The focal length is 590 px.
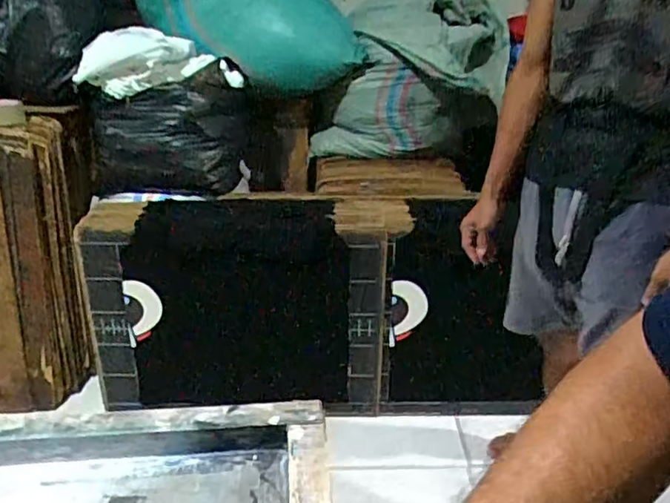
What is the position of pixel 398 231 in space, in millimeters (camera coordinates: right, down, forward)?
(164, -51, 1512)

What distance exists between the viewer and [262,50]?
1820 mm

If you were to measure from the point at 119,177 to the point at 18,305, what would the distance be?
48.3 centimetres

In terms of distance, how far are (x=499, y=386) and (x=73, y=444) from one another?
1.41m

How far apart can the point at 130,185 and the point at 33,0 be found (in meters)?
0.56

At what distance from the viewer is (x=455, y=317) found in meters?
1.66

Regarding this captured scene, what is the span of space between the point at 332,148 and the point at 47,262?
3.104 feet

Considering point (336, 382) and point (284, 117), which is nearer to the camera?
point (336, 382)

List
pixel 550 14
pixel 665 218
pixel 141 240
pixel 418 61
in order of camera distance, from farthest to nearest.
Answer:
pixel 418 61
pixel 141 240
pixel 550 14
pixel 665 218

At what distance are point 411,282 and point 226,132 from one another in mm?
700

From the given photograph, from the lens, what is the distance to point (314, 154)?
201.2 cm

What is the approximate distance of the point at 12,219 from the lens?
5.293 feet

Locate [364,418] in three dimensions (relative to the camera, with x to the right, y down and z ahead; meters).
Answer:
(0.086, 0.491, 1.721)

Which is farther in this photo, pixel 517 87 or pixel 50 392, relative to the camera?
pixel 50 392

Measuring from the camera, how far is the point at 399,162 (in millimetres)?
1890

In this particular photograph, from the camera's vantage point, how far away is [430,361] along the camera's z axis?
1690 millimetres

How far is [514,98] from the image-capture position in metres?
1.19

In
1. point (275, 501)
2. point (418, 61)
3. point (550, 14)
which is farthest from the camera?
point (418, 61)

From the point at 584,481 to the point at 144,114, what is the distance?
147.7cm

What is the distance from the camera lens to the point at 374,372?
1674 mm

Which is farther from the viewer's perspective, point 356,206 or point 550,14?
point 356,206

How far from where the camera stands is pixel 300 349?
5.310 feet

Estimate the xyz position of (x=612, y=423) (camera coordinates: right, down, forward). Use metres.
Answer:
(0.165, 0.102, 0.348)
